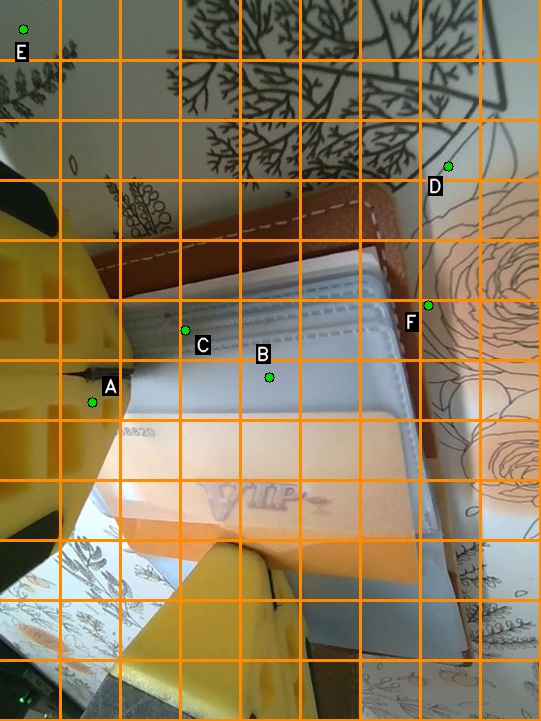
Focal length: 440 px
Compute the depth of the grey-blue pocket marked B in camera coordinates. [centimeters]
About 8.3 centimeters from the camera.
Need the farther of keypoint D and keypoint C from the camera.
It's keypoint C.
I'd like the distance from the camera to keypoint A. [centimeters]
Looks like 7.3 centimeters.
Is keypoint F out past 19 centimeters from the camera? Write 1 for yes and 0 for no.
0
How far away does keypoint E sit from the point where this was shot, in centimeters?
Maybe 6.8 centimeters.
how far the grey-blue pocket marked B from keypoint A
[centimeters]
About 3.1 centimeters apart.
